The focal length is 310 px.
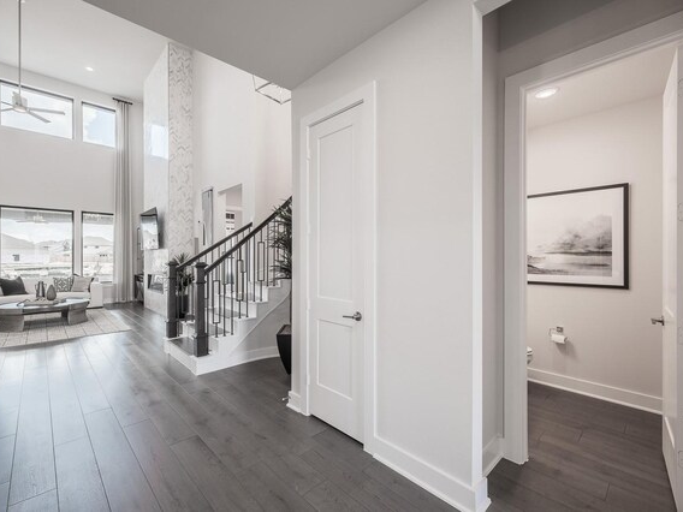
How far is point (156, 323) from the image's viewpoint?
241 inches

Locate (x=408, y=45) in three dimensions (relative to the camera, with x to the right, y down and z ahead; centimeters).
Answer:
(40, -126, 185)

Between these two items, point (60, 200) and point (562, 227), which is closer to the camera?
point (562, 227)

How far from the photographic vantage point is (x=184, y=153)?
287 inches

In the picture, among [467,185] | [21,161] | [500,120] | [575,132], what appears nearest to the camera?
[467,185]

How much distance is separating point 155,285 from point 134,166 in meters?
4.12

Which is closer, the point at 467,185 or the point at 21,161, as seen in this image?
the point at 467,185

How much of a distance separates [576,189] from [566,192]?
0.09 meters

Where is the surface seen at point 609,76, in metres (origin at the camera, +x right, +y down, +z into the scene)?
(2.14, -1.44, 2.42)

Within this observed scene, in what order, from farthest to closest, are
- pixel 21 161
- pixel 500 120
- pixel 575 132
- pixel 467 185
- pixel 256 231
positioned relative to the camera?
pixel 21 161
pixel 256 231
pixel 575 132
pixel 500 120
pixel 467 185

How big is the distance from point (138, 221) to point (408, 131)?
987 centimetres

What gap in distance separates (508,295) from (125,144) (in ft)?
35.1

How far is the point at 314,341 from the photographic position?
255 cm

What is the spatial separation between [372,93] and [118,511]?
2752 mm

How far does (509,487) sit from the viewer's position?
1.76 metres

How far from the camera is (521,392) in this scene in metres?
2.01

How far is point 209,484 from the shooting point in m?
1.83

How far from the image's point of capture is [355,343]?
2.19 meters

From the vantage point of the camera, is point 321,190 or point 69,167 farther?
point 69,167

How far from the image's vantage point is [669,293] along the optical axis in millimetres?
1758

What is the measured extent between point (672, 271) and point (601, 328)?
163 cm

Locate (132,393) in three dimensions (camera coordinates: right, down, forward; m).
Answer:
(-1.98, 1.31, 3.07)

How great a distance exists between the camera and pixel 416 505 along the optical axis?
163 cm
